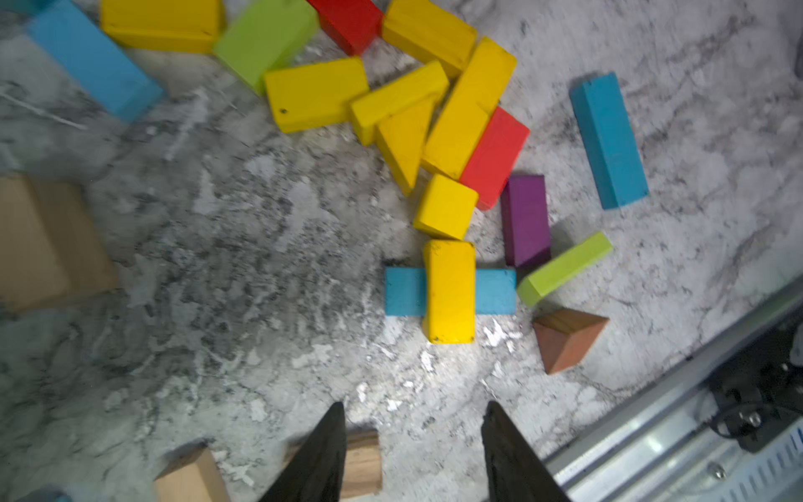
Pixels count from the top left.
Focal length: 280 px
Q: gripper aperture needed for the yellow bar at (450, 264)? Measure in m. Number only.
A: 0.029
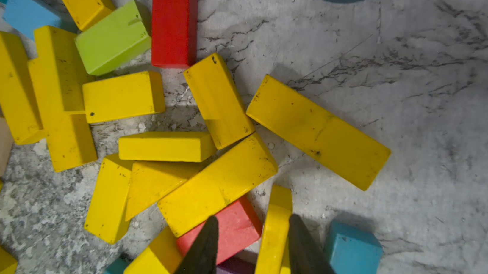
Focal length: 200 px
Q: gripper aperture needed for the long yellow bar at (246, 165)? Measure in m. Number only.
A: 0.030
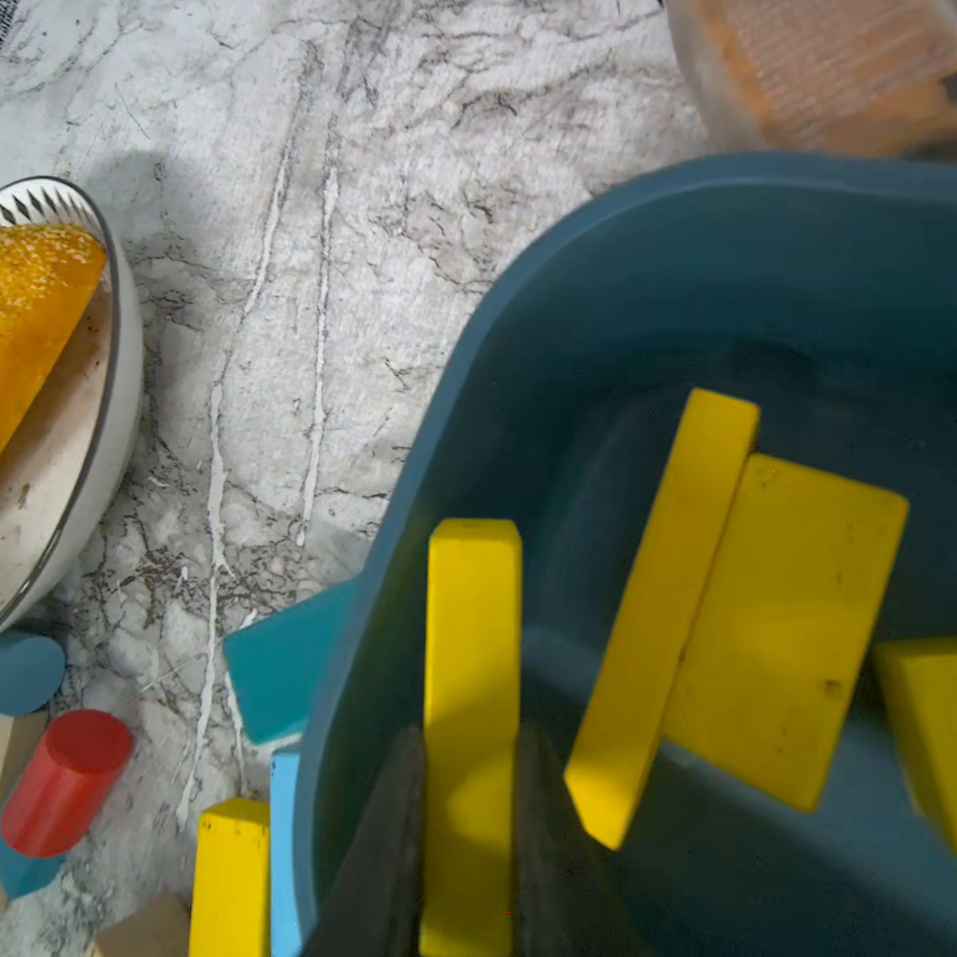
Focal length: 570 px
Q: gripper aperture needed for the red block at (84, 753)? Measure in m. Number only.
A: 0.029
